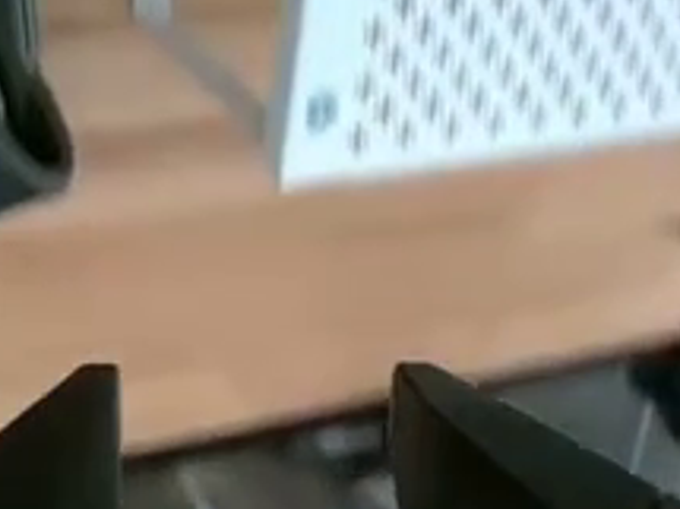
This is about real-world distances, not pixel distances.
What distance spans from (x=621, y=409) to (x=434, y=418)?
66.3 centimetres

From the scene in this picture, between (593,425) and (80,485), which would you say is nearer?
(80,485)

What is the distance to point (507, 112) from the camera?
1.053ft

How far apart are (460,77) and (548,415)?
0.425 metres

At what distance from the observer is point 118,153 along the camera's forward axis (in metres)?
0.422

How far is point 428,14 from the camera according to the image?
0.942ft

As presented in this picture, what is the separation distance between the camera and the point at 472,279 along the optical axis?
581 millimetres

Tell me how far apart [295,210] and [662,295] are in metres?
0.291

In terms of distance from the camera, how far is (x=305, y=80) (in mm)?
278

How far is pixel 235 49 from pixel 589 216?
262 mm

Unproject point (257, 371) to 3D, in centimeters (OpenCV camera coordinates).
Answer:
(-4.4, 6.0, 53.5)

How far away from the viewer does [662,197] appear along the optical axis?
62.5 centimetres

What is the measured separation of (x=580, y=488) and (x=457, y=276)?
495mm

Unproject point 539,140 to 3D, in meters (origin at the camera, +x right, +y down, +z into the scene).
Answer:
(0.060, -0.036, 0.335)

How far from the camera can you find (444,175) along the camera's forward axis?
20.79 inches

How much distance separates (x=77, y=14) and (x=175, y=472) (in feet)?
0.868

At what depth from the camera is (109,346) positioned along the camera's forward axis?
1.562 feet

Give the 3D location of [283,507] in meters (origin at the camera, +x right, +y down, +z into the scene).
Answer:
(-0.032, 0.134, 0.553)

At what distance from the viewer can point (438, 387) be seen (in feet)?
0.333
